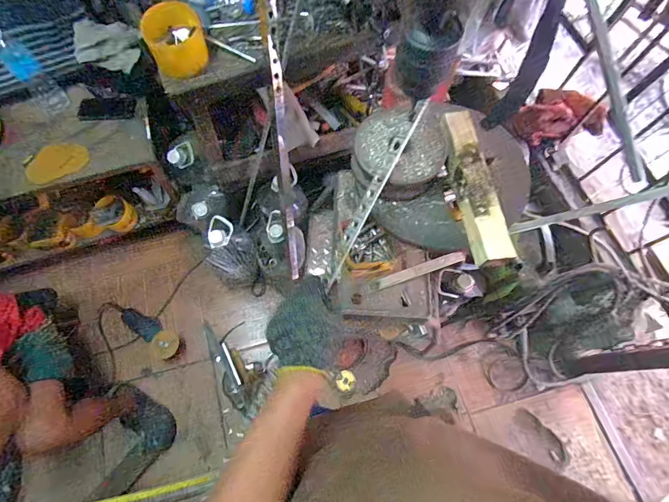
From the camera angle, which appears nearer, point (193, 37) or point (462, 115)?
point (462, 115)

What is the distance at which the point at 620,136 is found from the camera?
0.970m

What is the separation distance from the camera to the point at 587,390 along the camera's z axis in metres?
1.326

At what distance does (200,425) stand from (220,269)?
1.724ft

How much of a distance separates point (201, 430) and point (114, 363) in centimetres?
40.3

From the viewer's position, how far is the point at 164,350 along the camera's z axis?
1249mm

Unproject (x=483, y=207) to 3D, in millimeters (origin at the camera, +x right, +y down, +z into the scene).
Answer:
(193, -57, 510)

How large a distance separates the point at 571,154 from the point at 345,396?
994 mm

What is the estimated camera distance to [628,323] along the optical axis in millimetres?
1133

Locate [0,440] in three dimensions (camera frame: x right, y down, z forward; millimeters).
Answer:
(-704, 399, 738)

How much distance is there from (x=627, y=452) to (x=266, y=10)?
1640 millimetres

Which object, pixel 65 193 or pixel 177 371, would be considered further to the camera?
pixel 177 371

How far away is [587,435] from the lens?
127.0 cm

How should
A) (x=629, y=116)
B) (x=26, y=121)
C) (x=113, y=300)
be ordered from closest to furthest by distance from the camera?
(x=629, y=116), (x=26, y=121), (x=113, y=300)

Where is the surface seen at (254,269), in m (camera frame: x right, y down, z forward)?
(-0.293, 0.067, 1.339)

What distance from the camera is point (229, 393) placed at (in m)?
1.299

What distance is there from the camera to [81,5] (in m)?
0.938

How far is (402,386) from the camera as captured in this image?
128.5 cm

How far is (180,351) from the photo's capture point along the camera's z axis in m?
1.304

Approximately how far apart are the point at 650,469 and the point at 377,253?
4.020ft

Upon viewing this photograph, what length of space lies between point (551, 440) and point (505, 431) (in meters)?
0.139

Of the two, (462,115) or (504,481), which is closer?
(504,481)

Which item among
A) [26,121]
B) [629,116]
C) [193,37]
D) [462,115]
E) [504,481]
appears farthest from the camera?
[26,121]
